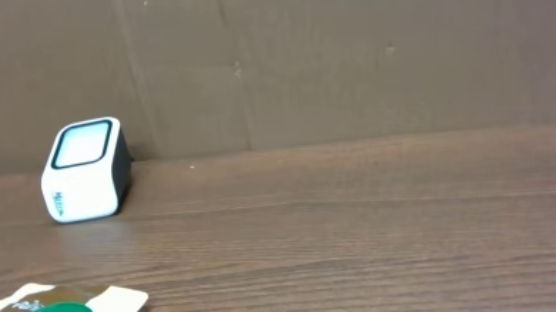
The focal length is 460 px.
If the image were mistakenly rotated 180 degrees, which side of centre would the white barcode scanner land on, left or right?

right

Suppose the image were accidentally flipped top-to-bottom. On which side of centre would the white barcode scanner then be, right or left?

left

